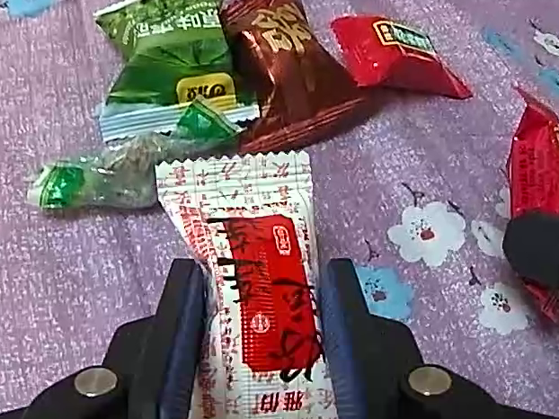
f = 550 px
1. Would the red label at x=268, y=270 need a longer hook than the green packet at x=168, y=34 to pull it in to the camera?
[A] yes [B] no
[B]
2. If the photo is revealed on screen with a downward wipe, which of the red label at x=268, y=270 or the brown packet at x=308, y=95 shows up first?
[A] the red label [B] the brown packet
[B]
3. Suppose a toss meant for the green packet at x=168, y=34 hit the red label at x=268, y=270 instead. Did it go wide to the left or right of the target, as seen by the camera?
[A] right [B] left
[A]
4. If the brown packet at x=308, y=95 and the green packet at x=168, y=34 traded places, would the brown packet at x=308, y=95 end up to the right or left of the green packet at x=168, y=34?
[A] right [B] left
[B]
5. If a robot cleared objects in order of distance from the camera, nearest first, would the red label at x=268, y=270 be cleared before the brown packet at x=308, y=95?
[A] yes [B] no
[A]
